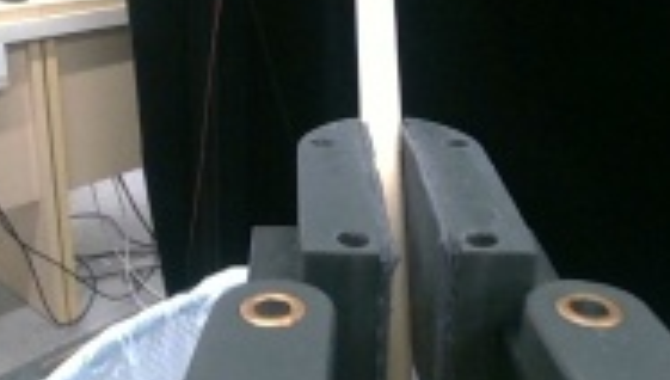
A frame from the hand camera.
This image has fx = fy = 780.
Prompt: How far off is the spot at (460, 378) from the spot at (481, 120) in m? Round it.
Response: 1.2 m

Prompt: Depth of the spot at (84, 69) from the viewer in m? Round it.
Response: 1.6 m

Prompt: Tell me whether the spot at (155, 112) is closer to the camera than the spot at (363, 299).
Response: no

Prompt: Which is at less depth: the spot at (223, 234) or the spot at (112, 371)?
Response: the spot at (112, 371)

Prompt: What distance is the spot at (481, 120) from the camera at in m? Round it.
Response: 1.3 m

